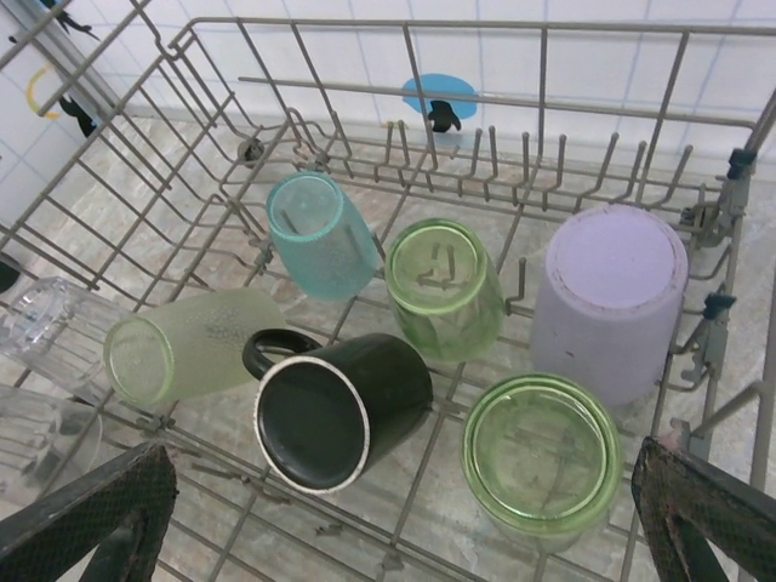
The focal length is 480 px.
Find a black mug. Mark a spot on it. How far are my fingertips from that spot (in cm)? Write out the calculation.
Where the fingertips would meet: pixel (402, 465), depth ≈ 9.5 cm
Black mug: pixel (346, 406), depth ≈ 26.1 cm
Ahead = object depth - fingertip depth = 26.1 - 9.5 = 16.6 cm
Right of the fingertips ≈ -2.8 cm
Down from the fingertips ≈ 2.9 cm
Straight-line distance = √(ahead² + right² + down²) = √(16.6² + (-2.8)² + 2.9²) = 17.1 cm
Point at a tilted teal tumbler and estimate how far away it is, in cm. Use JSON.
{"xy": [321, 237], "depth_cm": 31.9}
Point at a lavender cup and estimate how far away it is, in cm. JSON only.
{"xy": [606, 297], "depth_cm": 21.2}
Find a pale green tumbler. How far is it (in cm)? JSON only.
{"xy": [182, 346], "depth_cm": 30.0}
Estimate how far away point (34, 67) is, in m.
0.67
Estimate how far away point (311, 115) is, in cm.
62.1
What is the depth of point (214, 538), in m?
0.37
